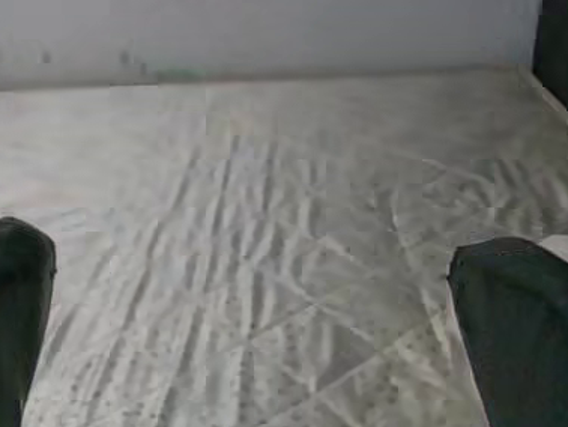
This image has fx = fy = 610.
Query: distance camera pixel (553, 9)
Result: 1147 mm
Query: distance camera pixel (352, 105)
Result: 1155 mm
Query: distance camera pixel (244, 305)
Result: 698 mm
